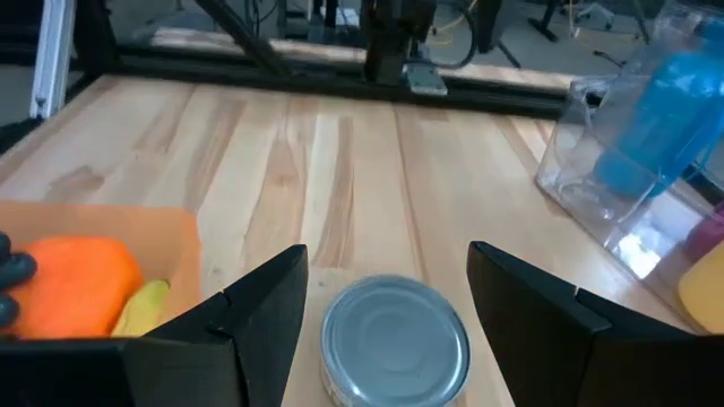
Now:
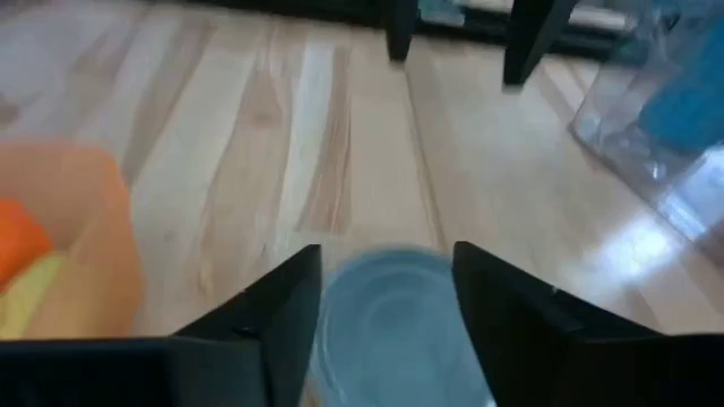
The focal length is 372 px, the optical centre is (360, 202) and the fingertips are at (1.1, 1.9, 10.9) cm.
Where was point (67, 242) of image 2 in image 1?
[166, 276]
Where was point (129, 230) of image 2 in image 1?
[198, 266]
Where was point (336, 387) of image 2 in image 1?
[349, 383]
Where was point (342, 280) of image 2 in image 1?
[345, 300]
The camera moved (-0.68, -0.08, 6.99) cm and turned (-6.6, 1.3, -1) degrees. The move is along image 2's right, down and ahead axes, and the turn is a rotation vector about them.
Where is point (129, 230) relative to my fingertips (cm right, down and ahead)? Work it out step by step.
In image 1: (198, 266)
Lens distortion: small
Corrected for the turn = (198, 266) rotated by (6.6, -1.3, 1) degrees = (189, 220)
Shift in x = 189 - 129 = 60 px
Pixels from centre = 189 - 360 = -171 px
Depth = (focal length × move right - pixels from centre × move ahead) / shift = (372 × (-0.68) - (-171) × 6.99) / 60 = (-252.96 - (-1195.29)) / 60 = 942.33 / 60 = 15.7 cm
Right of the camera = (x - centre x) × depth / focal length = (129 - 360) × 15.7 / 372 = -9.7 cm
Down from the camera = (y - centre y) × depth / focal length = (230 - 202) × 15.7 / 372 = 1.2 cm
From the fingertips = (right, down, depth) - fingertips = (-9.7, 1.2, 15.7) - (1.1, 1.9, 10.9) = (-10.8, -0.7, 4.8) cm
Between the fingers? no
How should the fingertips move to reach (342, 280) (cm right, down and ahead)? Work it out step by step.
In image 1: (345, 300)
Lens distortion: small
Corrected for the turn = (345, 300) rotated by (6.6, -1.3, 1) degrees = (336, 255)
Shift in y = 255 - 280 = -25 px
Pixels from centre = 255 - 202 = 53 px
Depth = (focal length × move down - pixels from centre × move ahead) / shift = (372 × (-0.08) - 53 × 6.99) / (-25) = (-29.76 - 370.47) / (-25) = -400.23 / (-25) = 16.0 cm
Right of the camera = (x - centre x) × depth / focal length = (342 - 360) × 16.0 / 372 = -0.8 cm
Down from the camera = (y - centre y) × depth / focal length = (280 - 202) × 16.0 / 372 = 3.4 cm
From the fingertips = (right, down, depth) - fingertips = (-0.8, 3.4, 16.0) - (1.1, 1.9, 10.9) = (-1.9, 1.5, 5.1) cm
Between the fingers? no
